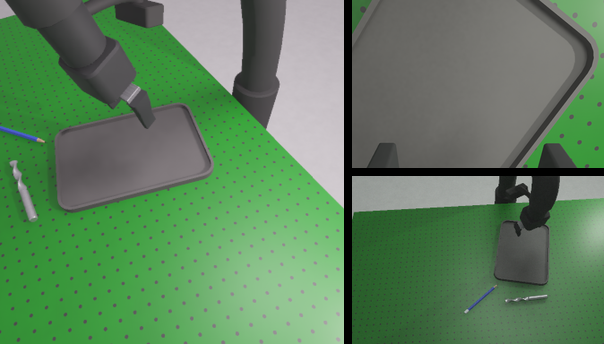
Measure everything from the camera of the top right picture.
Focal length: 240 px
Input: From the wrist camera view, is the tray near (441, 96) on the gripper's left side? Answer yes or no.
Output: Yes.
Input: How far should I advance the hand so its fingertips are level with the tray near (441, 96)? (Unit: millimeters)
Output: 93
